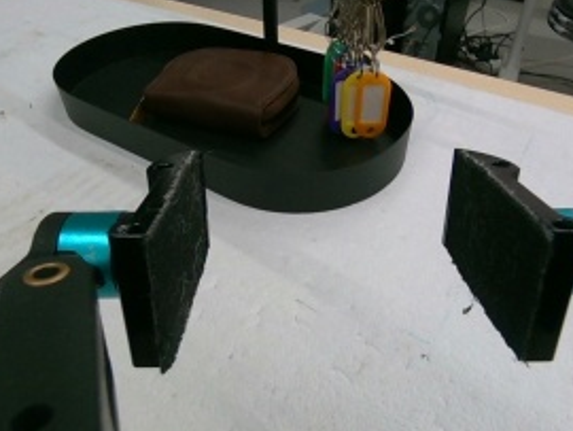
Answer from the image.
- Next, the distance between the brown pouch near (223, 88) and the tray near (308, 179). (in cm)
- 12.2 cm
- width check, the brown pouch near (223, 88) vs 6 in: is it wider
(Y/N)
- N
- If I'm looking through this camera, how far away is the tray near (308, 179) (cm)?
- 25.7 cm
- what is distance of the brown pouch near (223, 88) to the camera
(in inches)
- 13.2 in
